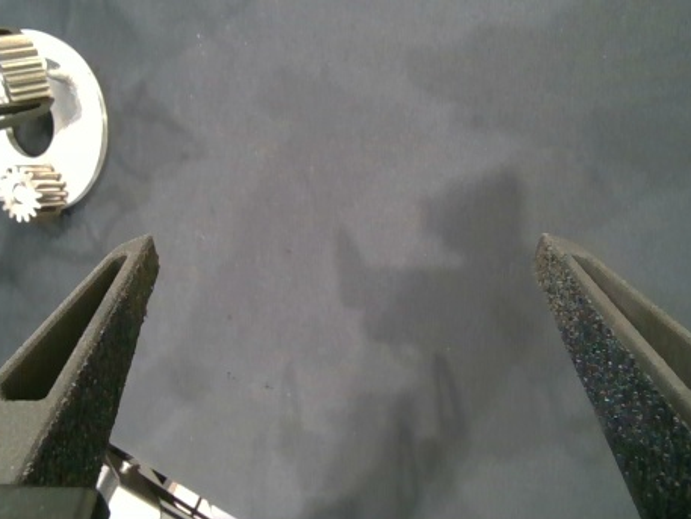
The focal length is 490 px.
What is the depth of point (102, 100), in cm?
36.7
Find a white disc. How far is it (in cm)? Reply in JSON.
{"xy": [73, 156], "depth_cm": 37.5}
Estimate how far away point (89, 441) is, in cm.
8.6
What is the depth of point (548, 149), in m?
0.282
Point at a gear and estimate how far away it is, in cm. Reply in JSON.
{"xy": [32, 186], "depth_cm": 36.1}
